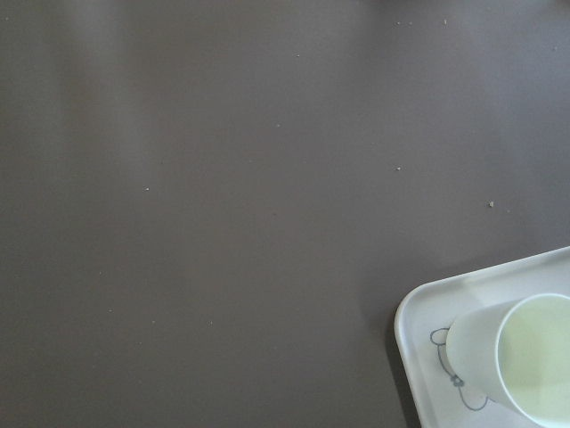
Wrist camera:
Measured from the camera, the surface at x=120, y=271 is 31 cm away.
Measured from the camera, the surface at x=386, y=380 is 31 cm away.
Measured from the camera, the surface at x=213, y=102 is 34 cm away.
Measured from the camera, the surface at x=256, y=84 is 35 cm away.
Measured from the camera, the surface at x=104, y=101 is 33 cm away.
Measured from the camera, the surface at x=119, y=289 is 30 cm away.
The distance from the camera to the surface at x=10, y=414 is 28 cm.
